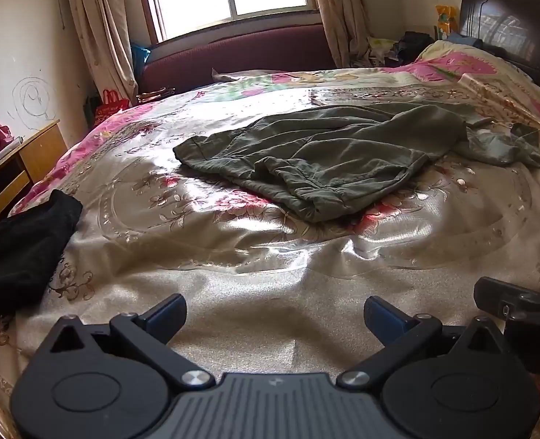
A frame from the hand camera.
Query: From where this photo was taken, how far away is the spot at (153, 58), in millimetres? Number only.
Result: 1916
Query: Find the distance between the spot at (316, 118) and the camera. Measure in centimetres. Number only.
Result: 45.6
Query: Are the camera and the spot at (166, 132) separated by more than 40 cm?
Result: yes
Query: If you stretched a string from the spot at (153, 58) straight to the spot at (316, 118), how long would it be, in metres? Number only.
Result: 2.209
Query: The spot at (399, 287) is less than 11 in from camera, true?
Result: yes
